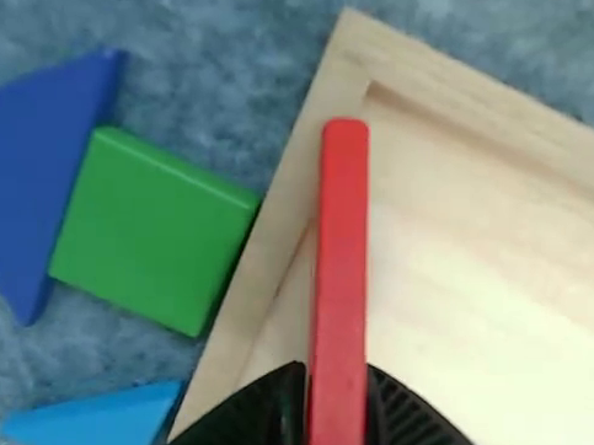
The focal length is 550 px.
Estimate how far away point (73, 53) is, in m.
0.12
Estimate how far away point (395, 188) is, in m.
0.12
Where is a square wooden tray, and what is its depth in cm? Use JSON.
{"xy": [546, 279], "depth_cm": 12.9}
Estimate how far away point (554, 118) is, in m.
0.11
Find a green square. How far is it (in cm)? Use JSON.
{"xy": [155, 228], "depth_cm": 11.8}
